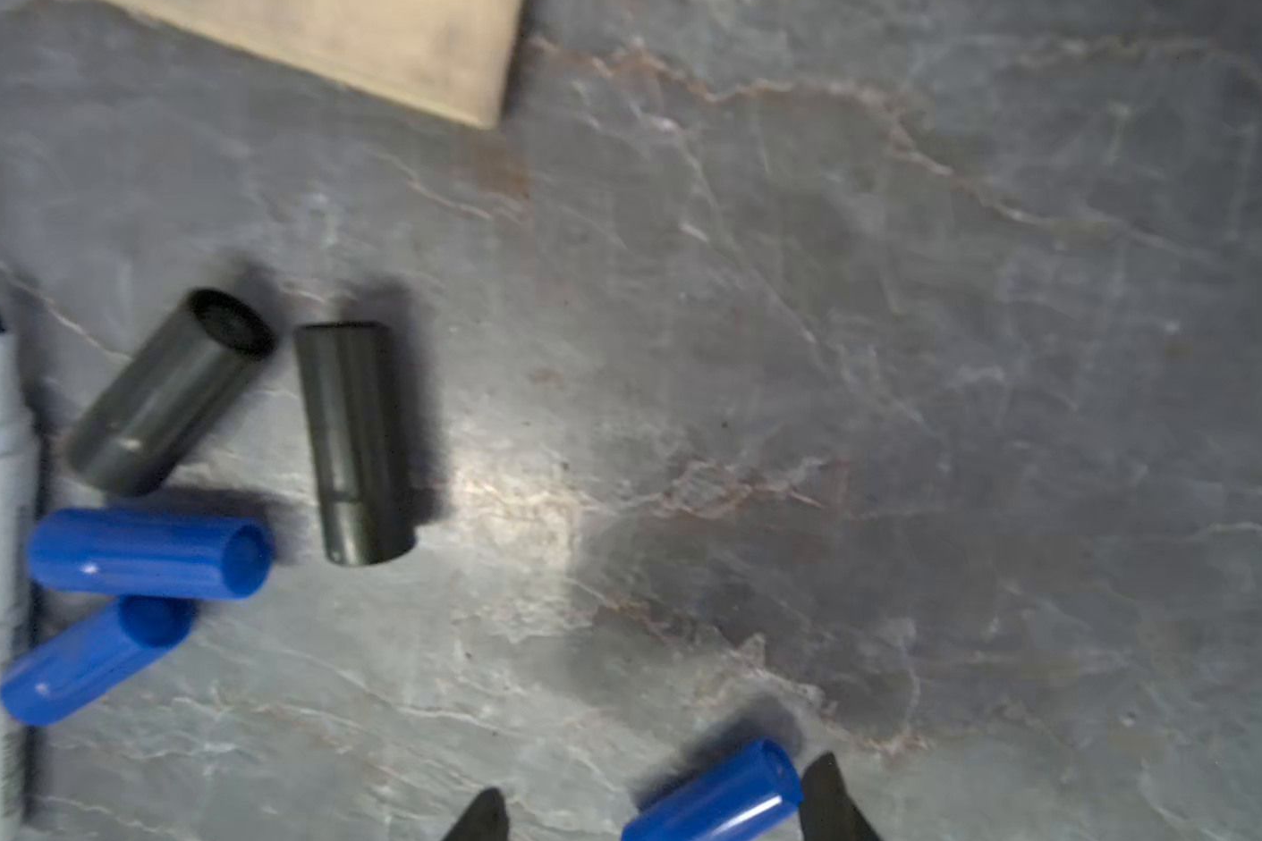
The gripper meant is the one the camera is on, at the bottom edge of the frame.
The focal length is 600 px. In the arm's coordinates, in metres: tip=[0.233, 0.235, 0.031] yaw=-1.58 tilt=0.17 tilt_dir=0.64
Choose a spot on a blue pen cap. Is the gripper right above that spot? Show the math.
Blue pen cap: pixel (139, 627)
Going straight down, the gripper lands at: (663, 726)
Offset right in the image: about -0.092 m
Offset up in the image: about 0.020 m
Image right, in the arm's axes = (cos(yaw), sin(yaw)) = (cos(-1.58), sin(-1.58)) = (-0.009, -1.000)
Image up, in the arm's axes = (-sin(yaw), cos(yaw)) = (1.000, -0.009)
Move = offset right * image right + offset up * image up = -0.092 * (-0.009, -1.000) + 0.020 * (1.000, -0.009) = (0.021, 0.092) m
Target = tip + move = (0.233, 0.235) + (0.021, 0.092) = (0.254, 0.327) m
Length of the move = sqrt(0.021^2 + 0.092^2) = 0.094 m
Lined up (within 0.02 m)? 0.094 >= 0.02, so no
